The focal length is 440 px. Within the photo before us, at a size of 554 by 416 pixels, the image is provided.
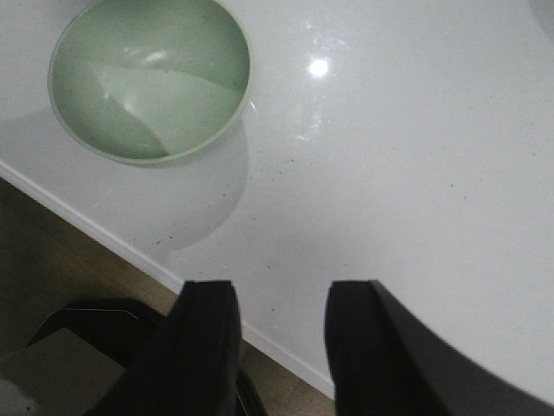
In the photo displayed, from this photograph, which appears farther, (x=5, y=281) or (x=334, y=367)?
(x=5, y=281)

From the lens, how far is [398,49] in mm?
360

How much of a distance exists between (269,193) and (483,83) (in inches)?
7.62

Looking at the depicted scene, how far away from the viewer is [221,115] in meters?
0.33

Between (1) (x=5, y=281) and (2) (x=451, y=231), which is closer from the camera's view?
(2) (x=451, y=231)

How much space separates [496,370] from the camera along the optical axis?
298 millimetres

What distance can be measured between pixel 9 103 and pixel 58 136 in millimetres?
51

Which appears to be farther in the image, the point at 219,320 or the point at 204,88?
the point at 204,88

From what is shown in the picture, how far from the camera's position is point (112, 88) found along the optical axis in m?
0.33

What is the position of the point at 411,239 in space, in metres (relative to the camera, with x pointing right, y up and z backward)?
(0.097, -0.023, -0.320)

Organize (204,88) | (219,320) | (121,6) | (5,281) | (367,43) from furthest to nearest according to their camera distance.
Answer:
(5,281)
(367,43)
(204,88)
(121,6)
(219,320)

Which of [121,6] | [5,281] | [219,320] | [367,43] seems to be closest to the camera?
[219,320]

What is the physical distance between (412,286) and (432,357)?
24.3cm

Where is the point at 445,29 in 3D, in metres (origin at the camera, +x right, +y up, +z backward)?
(0.140, 0.148, -0.366)

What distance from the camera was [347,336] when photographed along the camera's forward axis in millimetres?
93

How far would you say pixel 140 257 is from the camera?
12.38 inches

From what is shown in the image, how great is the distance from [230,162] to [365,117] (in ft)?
0.37

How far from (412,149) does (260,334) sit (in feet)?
0.58

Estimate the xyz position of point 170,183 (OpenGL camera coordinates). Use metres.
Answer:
(-0.079, 0.018, -0.327)

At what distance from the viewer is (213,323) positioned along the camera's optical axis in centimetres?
9.4

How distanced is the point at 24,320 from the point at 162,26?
97.7 cm

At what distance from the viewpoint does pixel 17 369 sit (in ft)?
2.25

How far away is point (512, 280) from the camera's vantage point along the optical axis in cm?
31.3
